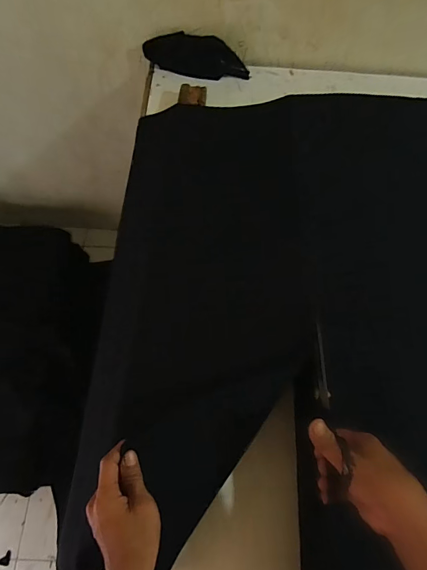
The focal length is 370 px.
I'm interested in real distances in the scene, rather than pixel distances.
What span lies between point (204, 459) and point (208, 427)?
44mm

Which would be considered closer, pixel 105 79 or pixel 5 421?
pixel 105 79

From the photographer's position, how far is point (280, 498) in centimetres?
55.3

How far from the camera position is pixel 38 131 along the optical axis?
1308mm

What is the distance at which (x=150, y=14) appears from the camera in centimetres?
93.1

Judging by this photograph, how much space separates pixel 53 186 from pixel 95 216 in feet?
0.684

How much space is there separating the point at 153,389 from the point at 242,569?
0.925 ft

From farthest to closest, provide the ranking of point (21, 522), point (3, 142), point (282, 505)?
1. point (3, 142)
2. point (21, 522)
3. point (282, 505)

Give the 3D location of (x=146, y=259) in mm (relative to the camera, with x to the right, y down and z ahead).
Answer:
(-121, -45, 653)

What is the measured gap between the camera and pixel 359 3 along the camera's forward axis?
908 millimetres

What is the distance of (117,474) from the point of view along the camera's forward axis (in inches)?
16.77

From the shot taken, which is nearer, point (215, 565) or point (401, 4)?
point (215, 565)

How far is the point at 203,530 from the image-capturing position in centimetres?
52.6

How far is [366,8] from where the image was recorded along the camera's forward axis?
3.001 ft

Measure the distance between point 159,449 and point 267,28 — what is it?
1014mm

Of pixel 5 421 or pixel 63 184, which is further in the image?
pixel 63 184

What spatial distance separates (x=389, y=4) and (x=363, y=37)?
3.21 inches

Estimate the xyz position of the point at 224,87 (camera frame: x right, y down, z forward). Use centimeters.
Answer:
(2.7, -51.0, 95.9)

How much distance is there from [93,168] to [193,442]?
1205 mm

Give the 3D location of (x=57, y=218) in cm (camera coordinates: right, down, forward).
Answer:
(-72.0, -30.3, 167.0)

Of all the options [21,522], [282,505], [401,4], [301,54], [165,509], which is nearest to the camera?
[165,509]

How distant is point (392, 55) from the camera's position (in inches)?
39.83

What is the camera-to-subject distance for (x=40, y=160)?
56.38 inches
